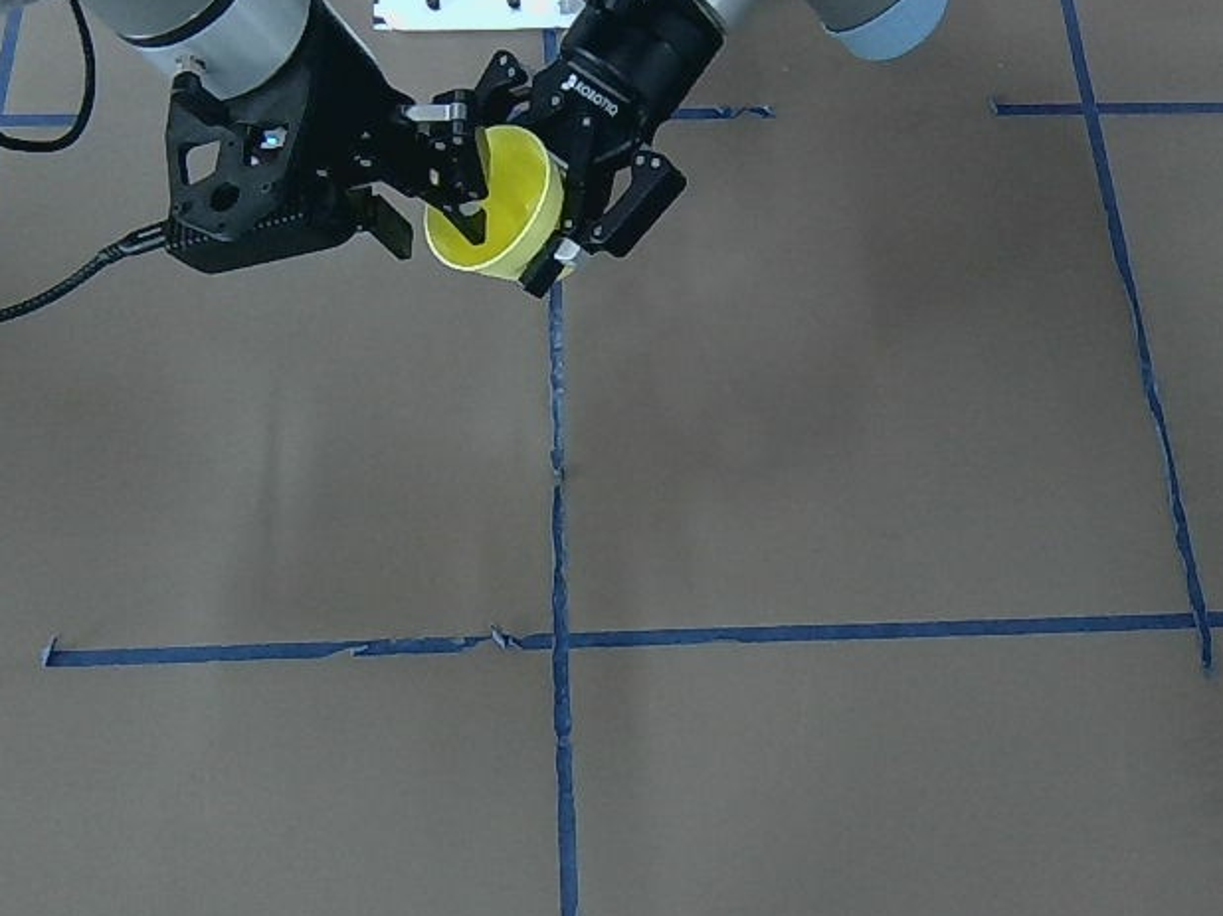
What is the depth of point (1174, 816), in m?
0.808
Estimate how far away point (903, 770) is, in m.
0.811
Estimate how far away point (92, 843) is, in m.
0.778
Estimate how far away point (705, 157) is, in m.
0.994
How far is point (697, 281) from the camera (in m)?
0.946
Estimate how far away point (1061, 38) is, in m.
1.055
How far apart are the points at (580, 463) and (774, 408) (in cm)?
13.5
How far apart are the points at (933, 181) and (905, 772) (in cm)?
43.3
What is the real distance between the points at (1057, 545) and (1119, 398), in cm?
12.0
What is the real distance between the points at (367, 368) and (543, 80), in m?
0.238
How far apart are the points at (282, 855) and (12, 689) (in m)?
0.194
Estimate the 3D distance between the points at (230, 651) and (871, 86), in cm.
60.8
